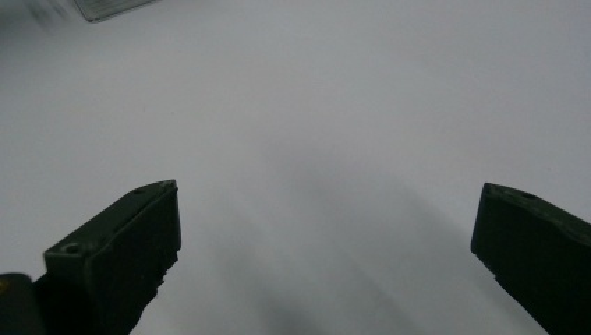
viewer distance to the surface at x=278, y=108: 20 cm
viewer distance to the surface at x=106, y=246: 6 cm
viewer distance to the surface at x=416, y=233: 14 cm
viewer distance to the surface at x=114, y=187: 17 cm
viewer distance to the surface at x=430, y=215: 15 cm
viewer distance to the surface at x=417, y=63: 22 cm
